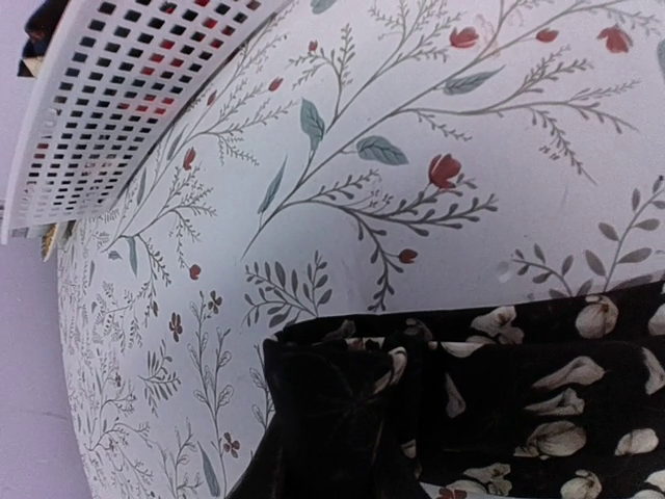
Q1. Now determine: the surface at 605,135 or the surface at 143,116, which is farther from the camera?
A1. the surface at 143,116

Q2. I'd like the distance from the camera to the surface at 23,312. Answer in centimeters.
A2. 43.0 cm

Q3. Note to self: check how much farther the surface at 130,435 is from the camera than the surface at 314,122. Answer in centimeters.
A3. 9.2 cm

